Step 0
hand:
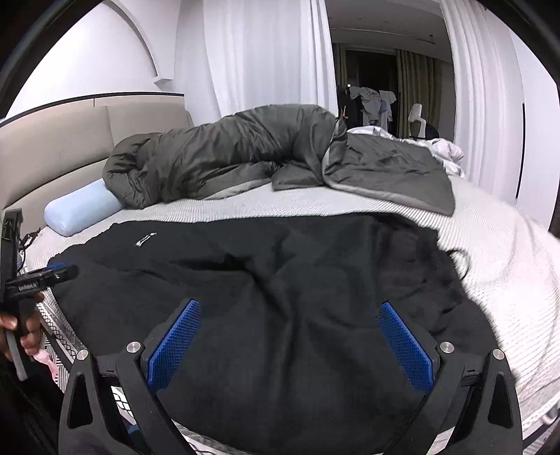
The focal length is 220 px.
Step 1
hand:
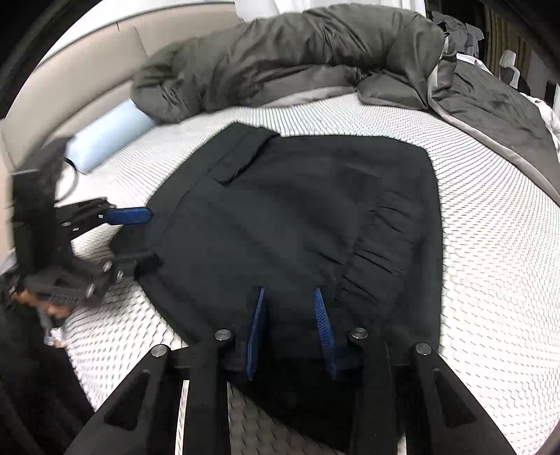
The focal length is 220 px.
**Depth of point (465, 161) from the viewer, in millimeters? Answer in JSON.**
{"answer_mm": 263}

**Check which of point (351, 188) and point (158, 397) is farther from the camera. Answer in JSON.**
{"answer": "point (351, 188)"}

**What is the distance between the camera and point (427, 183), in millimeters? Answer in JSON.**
{"answer_mm": 187}

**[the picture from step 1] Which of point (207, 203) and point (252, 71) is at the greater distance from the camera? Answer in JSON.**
{"answer": "point (252, 71)"}

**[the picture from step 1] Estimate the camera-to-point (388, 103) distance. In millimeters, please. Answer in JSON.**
{"answer_mm": 422}

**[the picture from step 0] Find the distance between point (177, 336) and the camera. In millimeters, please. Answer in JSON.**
{"answer_mm": 81}

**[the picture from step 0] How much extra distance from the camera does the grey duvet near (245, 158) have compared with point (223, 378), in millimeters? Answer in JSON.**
{"answer_mm": 727}

